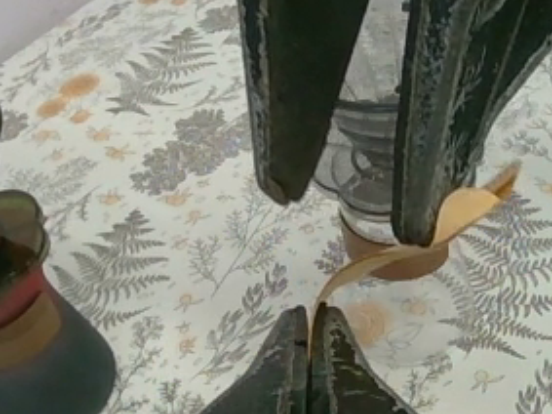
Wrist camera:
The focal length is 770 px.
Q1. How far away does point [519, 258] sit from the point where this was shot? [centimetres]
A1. Somewhere near 53.0 cm.

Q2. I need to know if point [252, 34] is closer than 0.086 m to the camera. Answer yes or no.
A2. no

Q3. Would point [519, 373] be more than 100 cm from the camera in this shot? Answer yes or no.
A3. no

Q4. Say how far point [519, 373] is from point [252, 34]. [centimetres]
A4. approx 38.9 cm

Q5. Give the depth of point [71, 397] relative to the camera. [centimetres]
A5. 47.9 cm from the camera.

